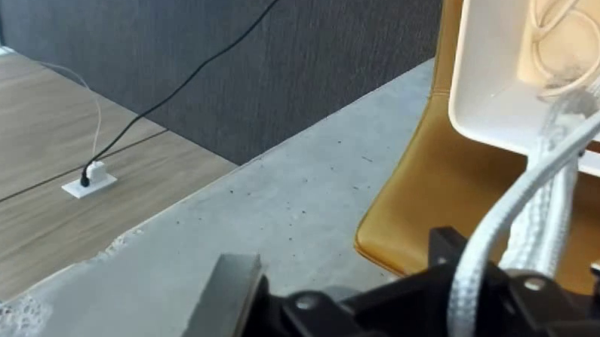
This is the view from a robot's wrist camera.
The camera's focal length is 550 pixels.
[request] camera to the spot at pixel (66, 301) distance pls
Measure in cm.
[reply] Somewhere near 61.7 cm.
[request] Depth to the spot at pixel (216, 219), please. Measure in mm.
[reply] 765 mm, roughly.
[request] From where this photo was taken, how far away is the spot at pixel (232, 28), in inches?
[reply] Close to 74.2 in.
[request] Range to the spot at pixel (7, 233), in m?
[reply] Depth: 1.747 m.
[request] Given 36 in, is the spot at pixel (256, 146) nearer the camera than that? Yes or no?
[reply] No.
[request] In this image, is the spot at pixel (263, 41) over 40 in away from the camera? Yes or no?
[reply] Yes.
